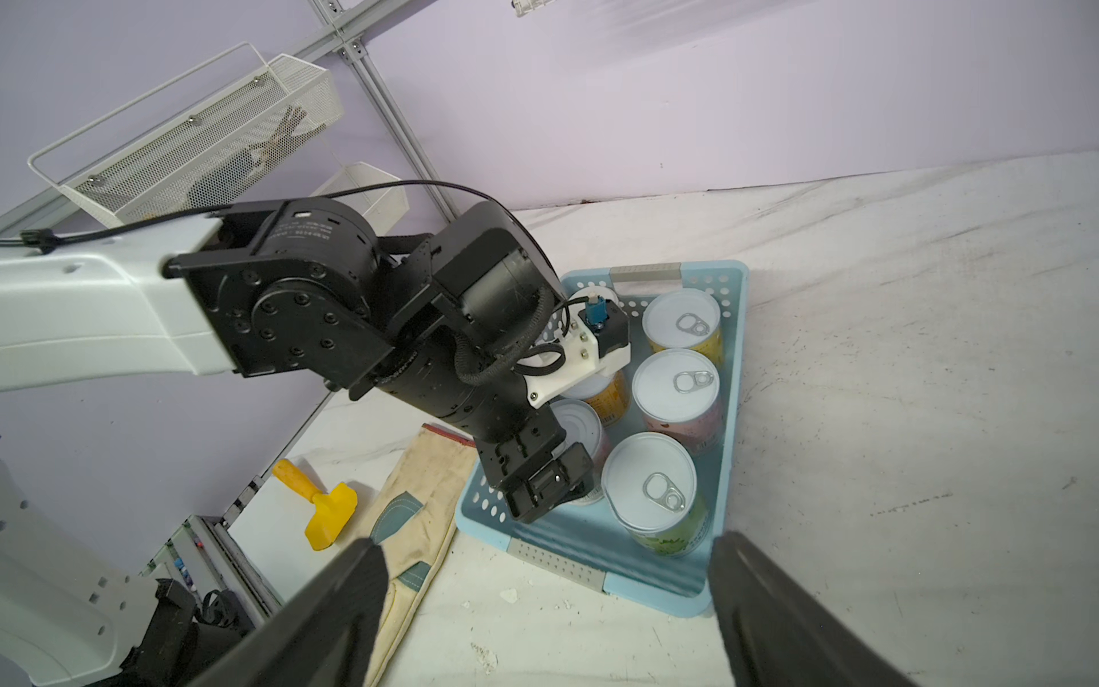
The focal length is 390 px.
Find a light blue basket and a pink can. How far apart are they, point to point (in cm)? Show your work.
Light blue basket: at (577, 542), depth ≈ 35.8 cm
Pink can: at (677, 385), depth ≈ 34.7 cm
Difference in the image plane ≈ 16.4 cm
Depth difference = 35.8 − 34.7 = 1.1 cm
Distance = √(difference in the image plane² + depth difference²) = √(16.4² + 1.1²) = 16.4 cm
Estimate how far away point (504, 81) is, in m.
0.632
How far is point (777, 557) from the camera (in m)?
0.294
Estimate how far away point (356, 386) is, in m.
0.215
